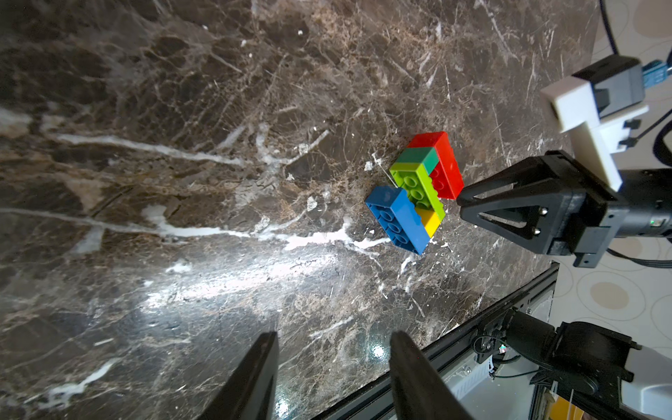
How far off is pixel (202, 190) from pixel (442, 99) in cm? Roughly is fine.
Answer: 25 cm.
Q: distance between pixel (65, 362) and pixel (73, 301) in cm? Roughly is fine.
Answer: 3 cm.
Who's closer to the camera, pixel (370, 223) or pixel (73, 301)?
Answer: Pixel (73, 301).
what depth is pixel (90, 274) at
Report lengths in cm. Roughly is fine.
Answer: 12 cm.
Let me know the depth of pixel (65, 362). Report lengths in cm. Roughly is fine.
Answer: 12 cm.
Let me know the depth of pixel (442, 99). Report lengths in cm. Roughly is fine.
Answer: 25 cm.
